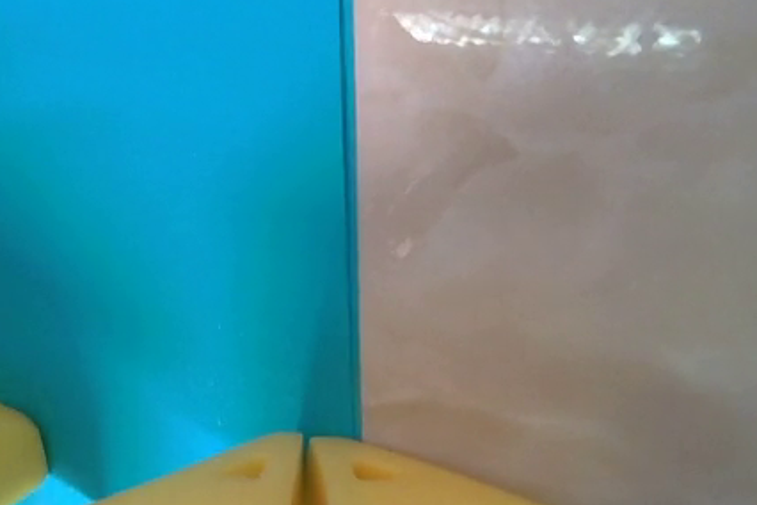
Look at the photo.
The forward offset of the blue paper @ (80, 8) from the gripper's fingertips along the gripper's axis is 27 millimetres.
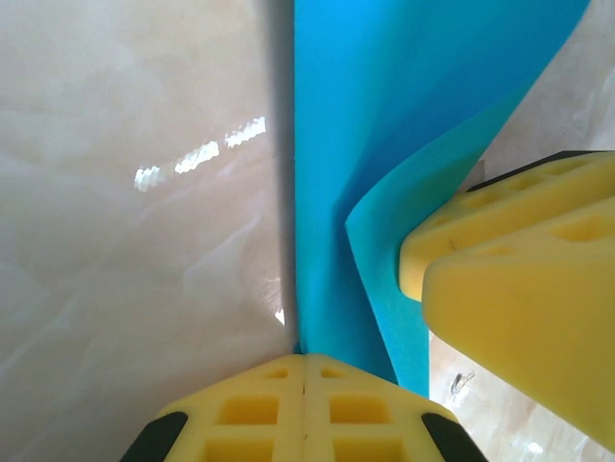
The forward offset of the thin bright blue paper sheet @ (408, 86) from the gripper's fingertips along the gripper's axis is 33 millimetres.
